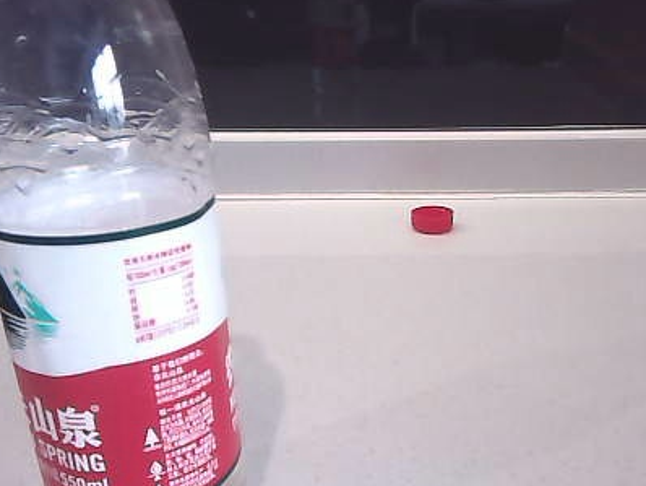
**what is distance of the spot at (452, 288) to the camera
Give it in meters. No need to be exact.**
0.47 meters

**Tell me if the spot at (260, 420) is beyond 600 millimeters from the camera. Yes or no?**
no

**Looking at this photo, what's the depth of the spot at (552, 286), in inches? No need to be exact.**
18 inches

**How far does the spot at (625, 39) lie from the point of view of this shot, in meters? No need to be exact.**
0.61 meters

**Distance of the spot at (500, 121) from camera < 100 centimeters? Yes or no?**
yes

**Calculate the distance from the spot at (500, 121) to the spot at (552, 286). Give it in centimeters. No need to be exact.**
22 centimeters

